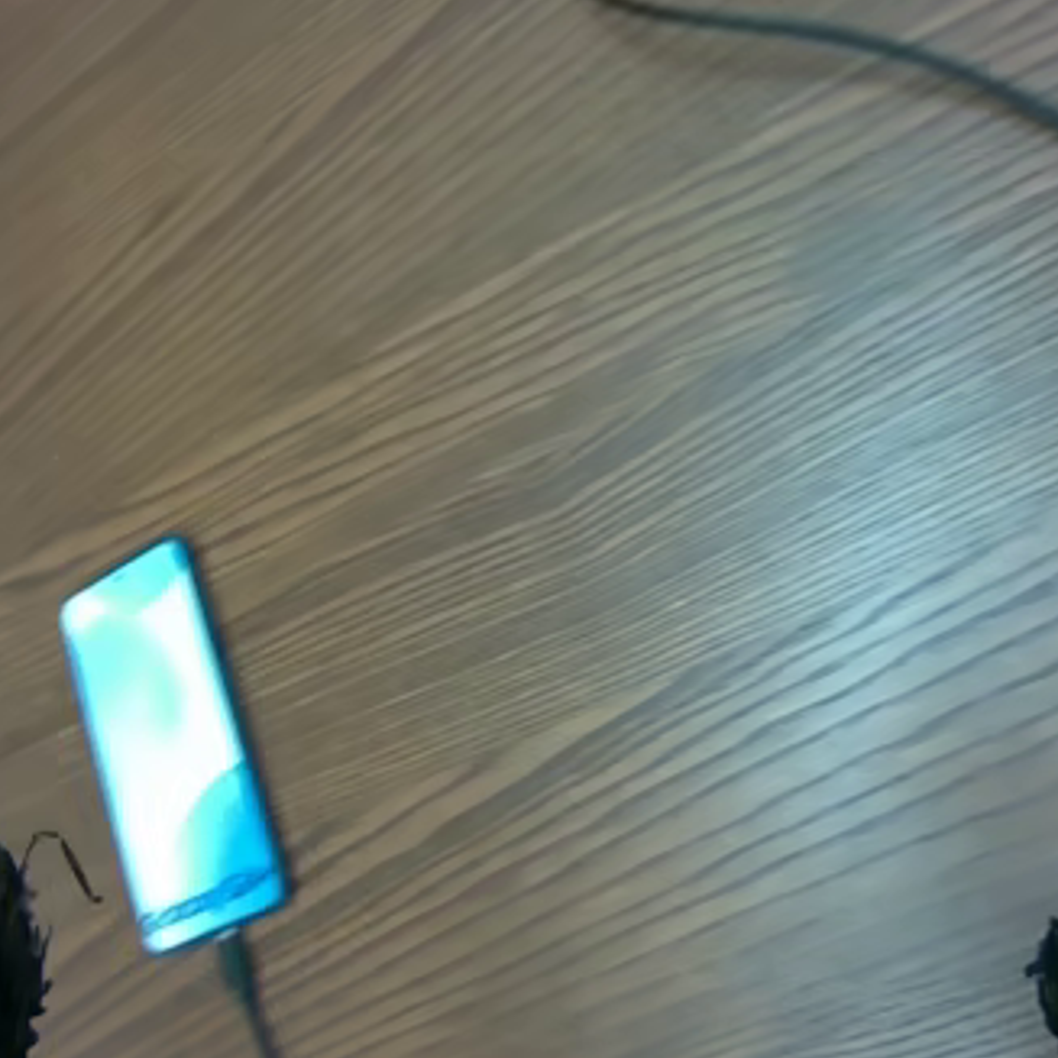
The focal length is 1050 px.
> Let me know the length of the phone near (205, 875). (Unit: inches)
approximately 6.2 inches
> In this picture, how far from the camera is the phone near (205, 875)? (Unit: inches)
approximately 16.5 inches
